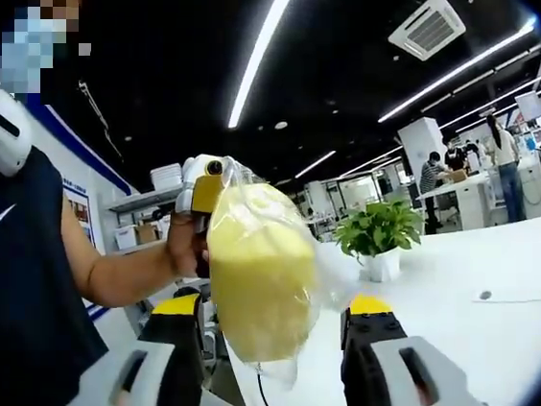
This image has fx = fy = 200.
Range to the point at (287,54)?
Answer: Around 181.8 cm
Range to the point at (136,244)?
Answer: Around 184.8 cm
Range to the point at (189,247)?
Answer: Around 24.5 cm
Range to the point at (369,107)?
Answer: Around 329.1 cm
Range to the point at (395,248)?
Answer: Around 63.9 cm
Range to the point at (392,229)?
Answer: Around 62.6 cm
